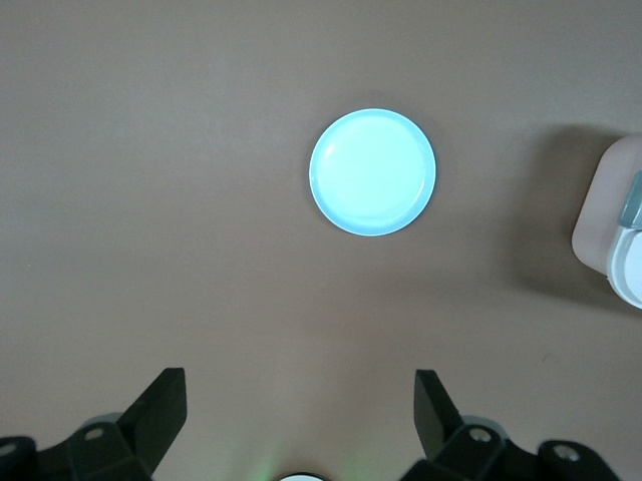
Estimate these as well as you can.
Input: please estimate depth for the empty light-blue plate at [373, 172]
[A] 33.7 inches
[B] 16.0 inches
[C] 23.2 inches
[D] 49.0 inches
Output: [C]
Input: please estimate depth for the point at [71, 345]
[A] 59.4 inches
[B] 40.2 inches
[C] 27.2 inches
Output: [C]
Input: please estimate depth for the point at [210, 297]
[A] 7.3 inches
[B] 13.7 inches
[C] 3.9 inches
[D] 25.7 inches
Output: [D]
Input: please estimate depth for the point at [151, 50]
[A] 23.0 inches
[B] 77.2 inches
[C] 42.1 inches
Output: [A]
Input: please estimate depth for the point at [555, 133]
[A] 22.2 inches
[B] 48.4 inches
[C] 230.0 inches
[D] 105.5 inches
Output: [A]
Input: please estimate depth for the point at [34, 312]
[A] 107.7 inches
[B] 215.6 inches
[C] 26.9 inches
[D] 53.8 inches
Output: [C]
